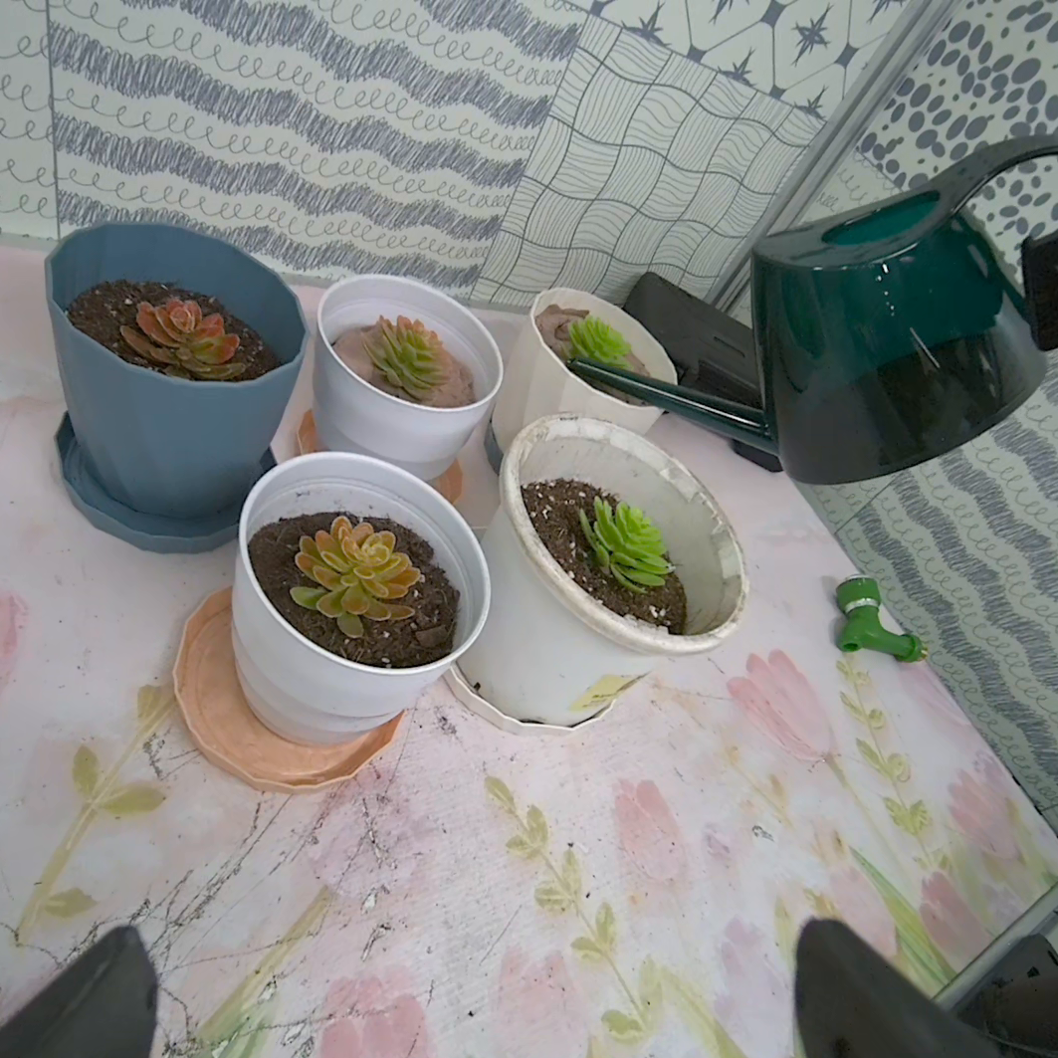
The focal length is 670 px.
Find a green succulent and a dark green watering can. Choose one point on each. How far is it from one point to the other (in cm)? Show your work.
Green succulent: at (623, 536), depth ≈ 41.5 cm
Dark green watering can: at (902, 358), depth ≈ 41.9 cm
Gap in the image plane ≈ 20.4 cm
Depth gap = 41.9 - 41.5 = 0.4 cm
Total distance = sqrt(gap in the image plane^2 + depth gap^2) = sqrt(20.4^2 + 0.4^2) = 20.4 cm
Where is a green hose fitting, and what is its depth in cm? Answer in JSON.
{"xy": [856, 594], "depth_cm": 68.8}
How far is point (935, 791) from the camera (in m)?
0.601
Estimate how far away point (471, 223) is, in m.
0.709
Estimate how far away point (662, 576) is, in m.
0.427
